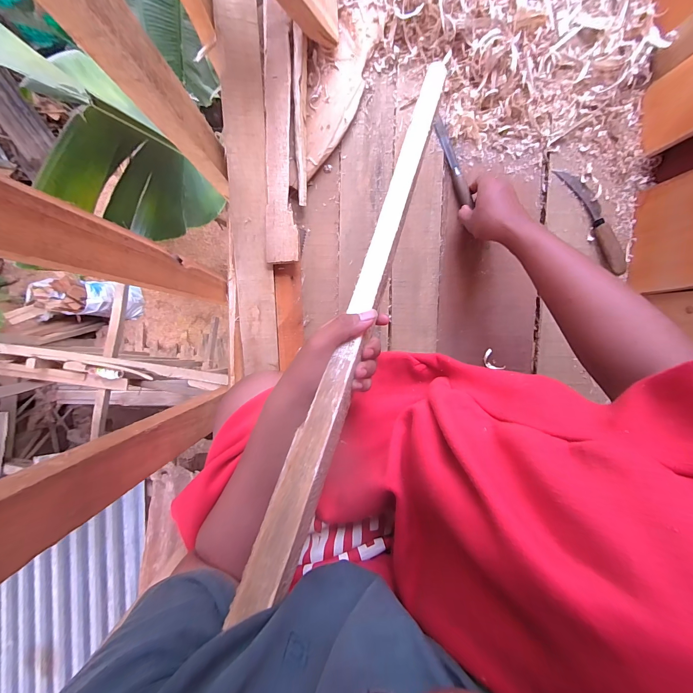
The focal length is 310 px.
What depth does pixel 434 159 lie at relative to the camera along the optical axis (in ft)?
1.729

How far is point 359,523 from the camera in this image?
0.381m

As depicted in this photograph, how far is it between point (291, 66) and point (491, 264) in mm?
447

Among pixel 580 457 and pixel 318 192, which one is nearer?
pixel 580 457

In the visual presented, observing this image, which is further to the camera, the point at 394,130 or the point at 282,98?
the point at 394,130

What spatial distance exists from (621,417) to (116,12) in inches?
19.74

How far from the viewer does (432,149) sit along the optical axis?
20.71 inches

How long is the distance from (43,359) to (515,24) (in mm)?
1929

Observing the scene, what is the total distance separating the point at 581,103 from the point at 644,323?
446 mm

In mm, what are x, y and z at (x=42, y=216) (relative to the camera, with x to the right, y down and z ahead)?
(-208, -88, 212)

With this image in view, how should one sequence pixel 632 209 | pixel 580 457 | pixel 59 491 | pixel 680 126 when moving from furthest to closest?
pixel 632 209, pixel 680 126, pixel 59 491, pixel 580 457

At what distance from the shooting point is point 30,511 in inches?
8.26

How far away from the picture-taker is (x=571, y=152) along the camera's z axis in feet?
1.730

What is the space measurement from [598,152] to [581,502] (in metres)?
0.631

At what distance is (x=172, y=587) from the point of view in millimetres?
270

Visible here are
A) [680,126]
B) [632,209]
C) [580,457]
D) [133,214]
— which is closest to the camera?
[580,457]

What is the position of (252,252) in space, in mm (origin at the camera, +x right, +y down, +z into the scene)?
(-148, -148, 488)

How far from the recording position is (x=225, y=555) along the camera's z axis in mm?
334

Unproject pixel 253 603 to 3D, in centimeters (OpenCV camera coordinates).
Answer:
(-7.2, 19.9, 24.1)

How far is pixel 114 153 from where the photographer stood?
622 mm

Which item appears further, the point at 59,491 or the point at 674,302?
the point at 674,302

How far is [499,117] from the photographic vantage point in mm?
520

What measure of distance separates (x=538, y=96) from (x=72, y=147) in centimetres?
77.4
